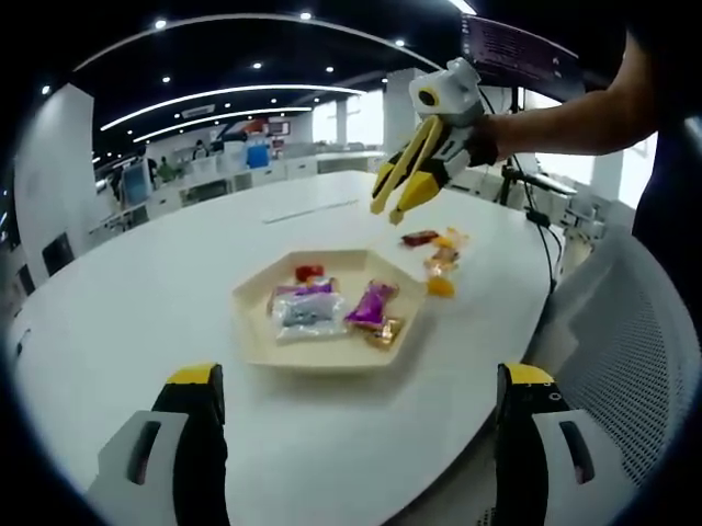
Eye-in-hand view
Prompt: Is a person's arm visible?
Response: Yes, at the upper right.

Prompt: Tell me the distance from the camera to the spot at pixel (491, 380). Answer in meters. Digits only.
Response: 0.172

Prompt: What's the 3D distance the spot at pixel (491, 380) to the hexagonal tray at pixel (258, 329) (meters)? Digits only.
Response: 0.241

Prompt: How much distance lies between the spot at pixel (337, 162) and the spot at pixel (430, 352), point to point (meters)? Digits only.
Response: 3.210

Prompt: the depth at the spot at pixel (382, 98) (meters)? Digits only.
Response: 4.259

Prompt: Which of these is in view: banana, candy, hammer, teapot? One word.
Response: Candy

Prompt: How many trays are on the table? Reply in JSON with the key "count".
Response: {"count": 1}

